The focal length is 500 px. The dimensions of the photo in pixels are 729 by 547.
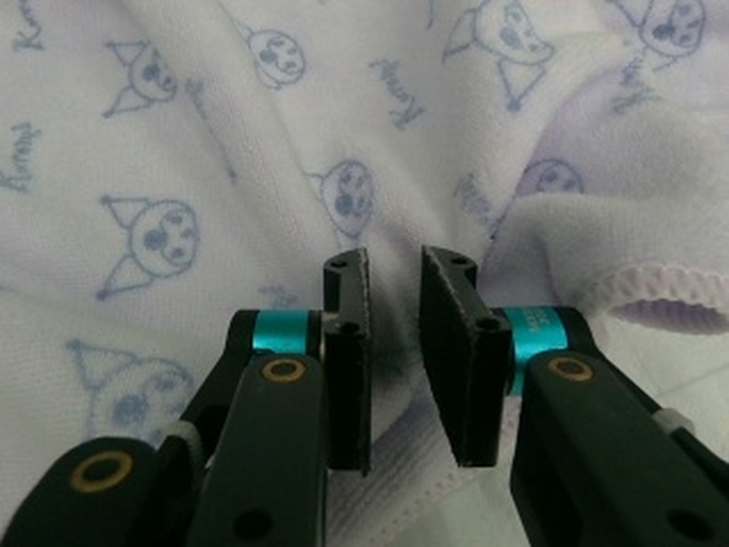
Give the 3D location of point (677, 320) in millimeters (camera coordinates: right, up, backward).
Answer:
(56, -8, -91)

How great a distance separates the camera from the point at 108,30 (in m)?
0.13

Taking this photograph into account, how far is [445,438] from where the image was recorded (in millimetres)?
88

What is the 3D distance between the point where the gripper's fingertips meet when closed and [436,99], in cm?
4.8

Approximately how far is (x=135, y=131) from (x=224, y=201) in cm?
3.1

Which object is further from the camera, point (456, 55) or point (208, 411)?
point (456, 55)

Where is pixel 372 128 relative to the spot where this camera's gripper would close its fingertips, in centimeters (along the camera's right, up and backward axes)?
(-0.2, 4.0, -0.4)

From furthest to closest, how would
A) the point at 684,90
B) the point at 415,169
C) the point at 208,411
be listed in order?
1. the point at 684,90
2. the point at 415,169
3. the point at 208,411

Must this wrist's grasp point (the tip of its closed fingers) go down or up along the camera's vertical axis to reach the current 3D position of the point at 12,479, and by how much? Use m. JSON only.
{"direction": "down", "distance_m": 0.030}

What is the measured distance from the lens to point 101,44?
12.6 cm

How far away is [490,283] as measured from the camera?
101 millimetres

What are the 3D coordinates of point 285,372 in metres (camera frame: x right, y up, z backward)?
(-0.011, -0.014, -0.069)

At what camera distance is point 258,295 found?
0.10 meters

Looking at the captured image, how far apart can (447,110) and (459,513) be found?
8.2cm

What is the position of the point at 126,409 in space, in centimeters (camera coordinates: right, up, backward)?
(-4.3, -2.4, -8.7)

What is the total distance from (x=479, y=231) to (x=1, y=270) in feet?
0.32

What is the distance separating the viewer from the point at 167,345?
0.09m

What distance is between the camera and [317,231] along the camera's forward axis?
0.330 ft

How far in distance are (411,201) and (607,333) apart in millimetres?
45

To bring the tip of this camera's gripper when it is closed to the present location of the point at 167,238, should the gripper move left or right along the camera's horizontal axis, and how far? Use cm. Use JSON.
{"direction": "left", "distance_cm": 4.4}

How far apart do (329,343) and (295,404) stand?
1.4 centimetres

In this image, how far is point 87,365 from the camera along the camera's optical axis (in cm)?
8.9

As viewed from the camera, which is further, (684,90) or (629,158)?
(684,90)

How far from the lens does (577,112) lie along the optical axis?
0.11 meters

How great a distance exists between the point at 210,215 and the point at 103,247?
0.02 m

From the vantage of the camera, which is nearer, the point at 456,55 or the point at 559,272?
the point at 559,272

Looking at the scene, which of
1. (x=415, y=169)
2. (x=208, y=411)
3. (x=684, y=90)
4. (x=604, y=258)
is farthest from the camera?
(x=684, y=90)
